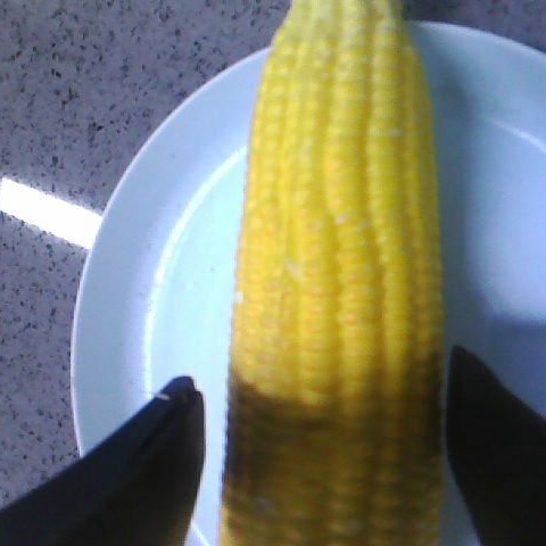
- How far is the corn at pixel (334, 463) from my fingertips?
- 1.3 centimeters
